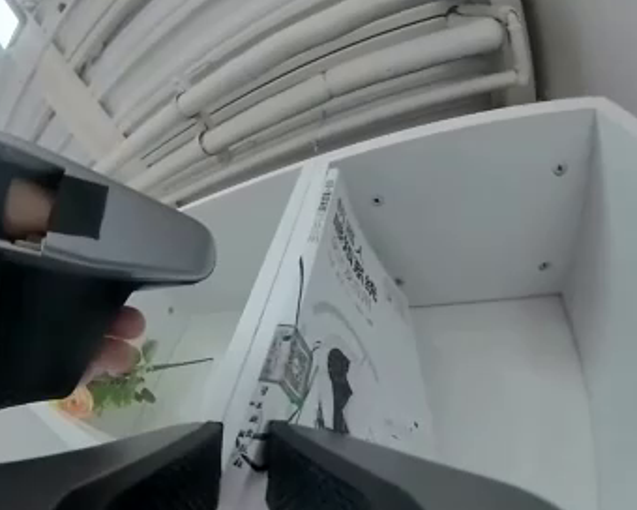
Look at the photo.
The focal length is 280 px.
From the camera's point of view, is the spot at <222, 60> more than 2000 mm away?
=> No.
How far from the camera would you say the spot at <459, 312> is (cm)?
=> About 37.4 cm.
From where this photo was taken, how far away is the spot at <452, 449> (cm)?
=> About 25.8 cm.
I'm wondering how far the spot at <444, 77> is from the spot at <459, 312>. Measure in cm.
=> About 70.2 cm.
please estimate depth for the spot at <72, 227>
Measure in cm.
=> About 6.0 cm.
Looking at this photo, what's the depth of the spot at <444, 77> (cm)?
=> About 74.4 cm.
